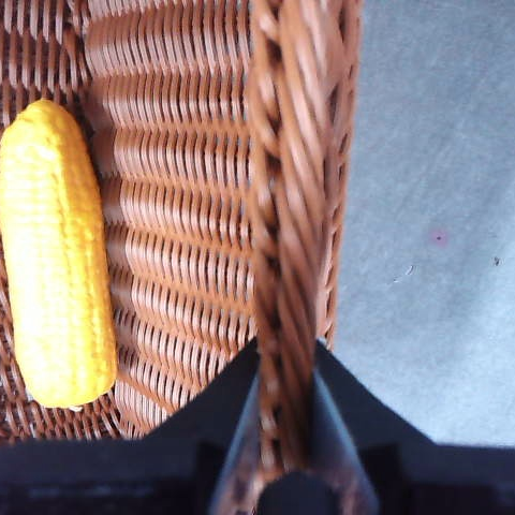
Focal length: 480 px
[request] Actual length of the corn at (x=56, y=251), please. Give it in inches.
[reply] 5.5 in
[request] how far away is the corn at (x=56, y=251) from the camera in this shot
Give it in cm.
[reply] 21.2 cm
